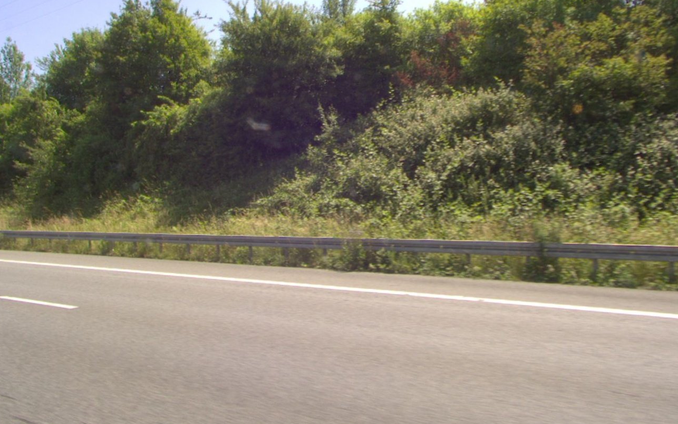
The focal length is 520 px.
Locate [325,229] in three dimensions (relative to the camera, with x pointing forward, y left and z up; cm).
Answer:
(1533, 44, -48)

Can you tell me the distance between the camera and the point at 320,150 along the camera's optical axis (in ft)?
71.5

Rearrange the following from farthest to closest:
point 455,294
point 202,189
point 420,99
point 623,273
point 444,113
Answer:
point 202,189
point 420,99
point 444,113
point 623,273
point 455,294

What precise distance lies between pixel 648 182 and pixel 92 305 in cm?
1388

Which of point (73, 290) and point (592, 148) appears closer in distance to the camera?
point (73, 290)

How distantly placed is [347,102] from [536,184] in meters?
12.9

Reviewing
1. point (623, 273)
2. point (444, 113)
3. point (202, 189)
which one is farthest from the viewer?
point (202, 189)

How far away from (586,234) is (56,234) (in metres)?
19.3

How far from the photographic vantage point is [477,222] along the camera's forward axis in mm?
14583

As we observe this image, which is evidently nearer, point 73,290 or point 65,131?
point 73,290

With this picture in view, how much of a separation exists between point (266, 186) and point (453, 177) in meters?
8.76

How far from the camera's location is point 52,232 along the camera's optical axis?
20752 millimetres

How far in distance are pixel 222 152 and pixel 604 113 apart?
1557cm

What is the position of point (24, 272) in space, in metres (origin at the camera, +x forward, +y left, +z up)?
(12.66, 7.97, -1.47)

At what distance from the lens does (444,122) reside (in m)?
19.1

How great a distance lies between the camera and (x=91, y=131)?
90.7ft

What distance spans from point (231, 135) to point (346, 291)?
16697mm

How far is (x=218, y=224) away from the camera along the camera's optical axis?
2017cm

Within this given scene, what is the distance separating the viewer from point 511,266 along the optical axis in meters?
12.1

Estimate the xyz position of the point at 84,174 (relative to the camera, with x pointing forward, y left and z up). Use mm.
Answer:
(27368, 13893, 1981)

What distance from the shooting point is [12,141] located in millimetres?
31126

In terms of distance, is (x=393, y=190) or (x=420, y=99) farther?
(x=420, y=99)

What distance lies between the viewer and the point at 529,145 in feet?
54.1
